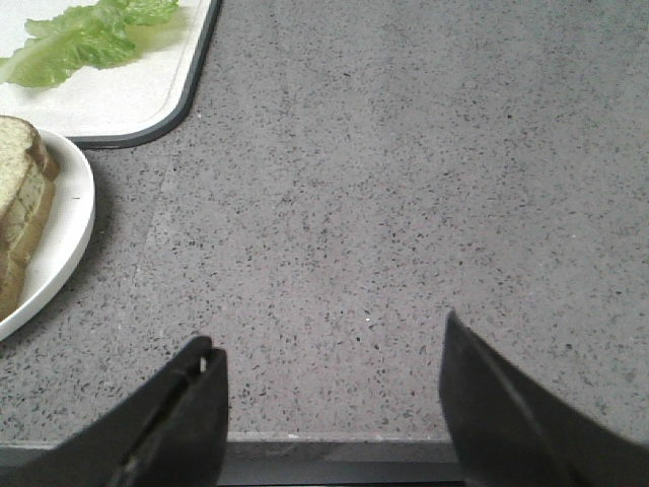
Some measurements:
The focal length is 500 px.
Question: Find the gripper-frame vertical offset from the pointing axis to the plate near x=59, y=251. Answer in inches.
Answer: For the arm to point straight at the plate near x=59, y=251, its up/down shift in gripper coordinates is 1.6 inches down.

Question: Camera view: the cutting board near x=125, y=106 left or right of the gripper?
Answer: Easy: left.

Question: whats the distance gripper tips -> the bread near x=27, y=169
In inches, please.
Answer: Looks like 10.0 inches.

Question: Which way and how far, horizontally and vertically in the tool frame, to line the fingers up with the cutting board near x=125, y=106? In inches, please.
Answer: The gripper should go 5.9 inches left and 1.1 inches up.

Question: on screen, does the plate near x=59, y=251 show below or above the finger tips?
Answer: In the frame, the plate near x=59, y=251 is above the finger tips.

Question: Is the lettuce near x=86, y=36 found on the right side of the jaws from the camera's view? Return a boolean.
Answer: false

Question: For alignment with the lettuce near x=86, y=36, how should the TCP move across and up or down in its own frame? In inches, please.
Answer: The sideways and vertical offset from the gripper's axis to the lettuce near x=86, y=36 is 7.7 inches left and 3.0 inches up.

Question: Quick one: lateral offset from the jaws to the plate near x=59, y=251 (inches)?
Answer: Around 6.1 inches left.

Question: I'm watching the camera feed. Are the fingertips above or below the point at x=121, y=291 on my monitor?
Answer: In the image, the fingertips are below the point at x=121, y=291.

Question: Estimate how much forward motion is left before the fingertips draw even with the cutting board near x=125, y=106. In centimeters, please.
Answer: Something like 28.3 centimeters.

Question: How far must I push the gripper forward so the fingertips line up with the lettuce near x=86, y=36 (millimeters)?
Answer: The lettuce near x=86, y=36 is 336 millimeters ahead.

